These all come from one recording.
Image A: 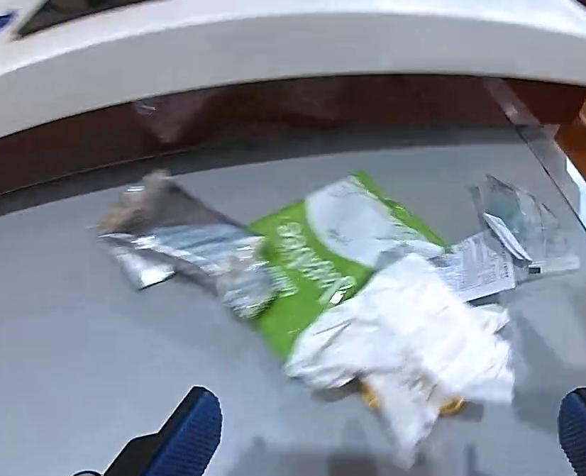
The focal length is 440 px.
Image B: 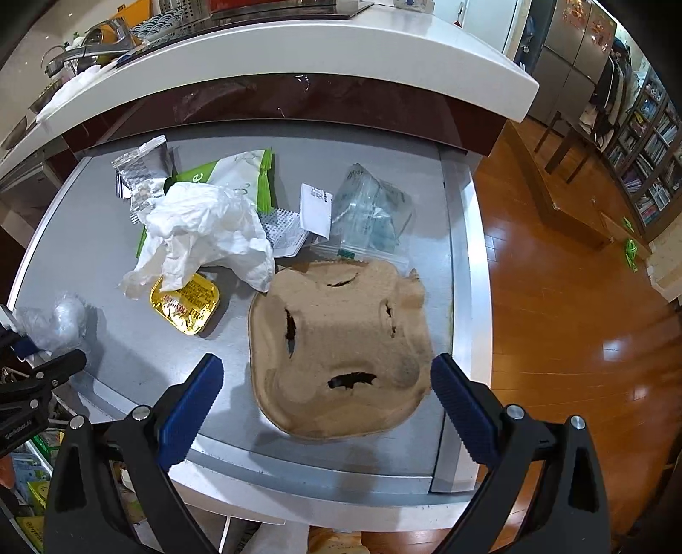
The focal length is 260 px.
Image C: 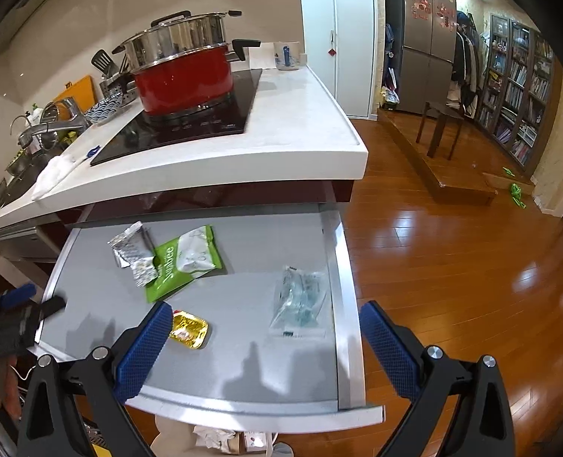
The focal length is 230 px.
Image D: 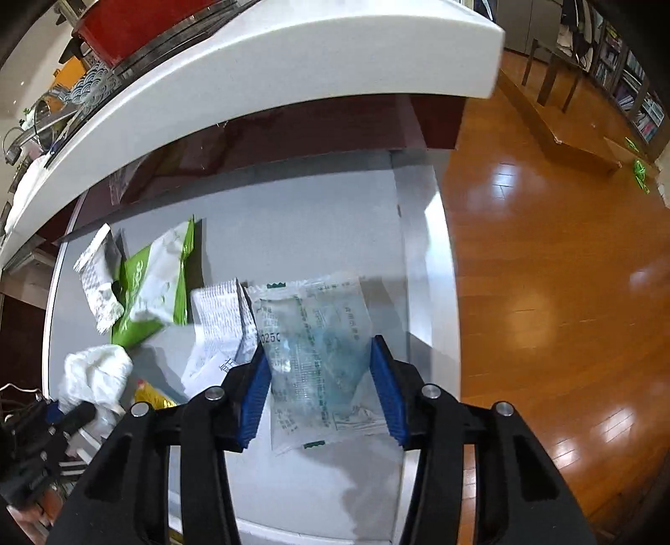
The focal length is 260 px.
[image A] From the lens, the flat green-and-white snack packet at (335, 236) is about 25.0 cm away.
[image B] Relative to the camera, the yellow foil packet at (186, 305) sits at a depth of 14.4 cm.
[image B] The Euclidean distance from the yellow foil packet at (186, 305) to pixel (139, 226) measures 11.6 cm.
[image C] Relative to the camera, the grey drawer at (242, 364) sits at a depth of 21.8 cm.
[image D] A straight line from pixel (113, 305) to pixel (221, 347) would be 12.9 cm long.
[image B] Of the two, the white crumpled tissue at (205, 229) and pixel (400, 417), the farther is pixel (400, 417).
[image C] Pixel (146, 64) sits 26.9 cm from the camera.
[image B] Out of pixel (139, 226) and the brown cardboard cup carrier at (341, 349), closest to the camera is the brown cardboard cup carrier at (341, 349).
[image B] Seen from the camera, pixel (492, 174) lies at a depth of 128.1 cm.
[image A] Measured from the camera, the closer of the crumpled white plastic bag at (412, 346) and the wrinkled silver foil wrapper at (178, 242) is the crumpled white plastic bag.
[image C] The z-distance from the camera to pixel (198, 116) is 35.0 cm.
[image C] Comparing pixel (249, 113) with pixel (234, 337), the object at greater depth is pixel (249, 113).
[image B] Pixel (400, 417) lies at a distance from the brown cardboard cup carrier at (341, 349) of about 6.6 cm.
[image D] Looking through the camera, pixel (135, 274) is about 19.0 cm away.
